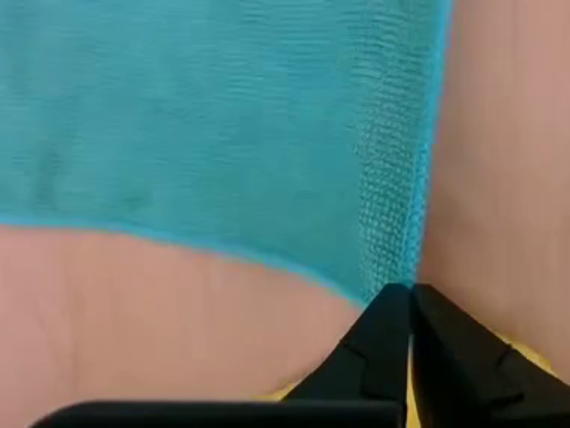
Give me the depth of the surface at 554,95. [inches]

5.0

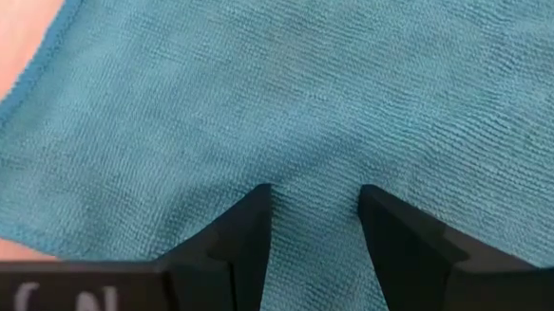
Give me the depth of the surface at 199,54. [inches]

4.5

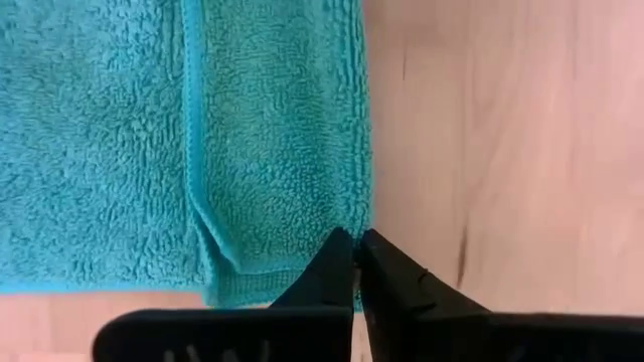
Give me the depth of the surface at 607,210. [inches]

4.8

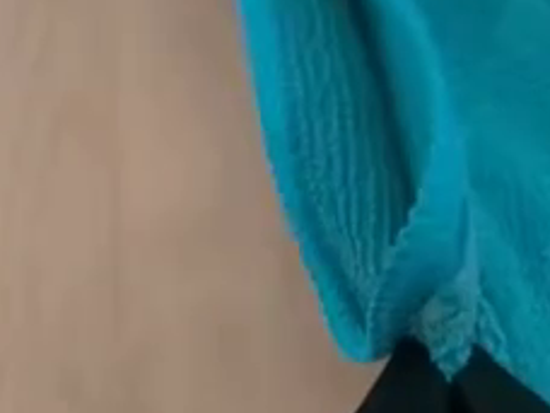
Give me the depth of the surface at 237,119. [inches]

6.3

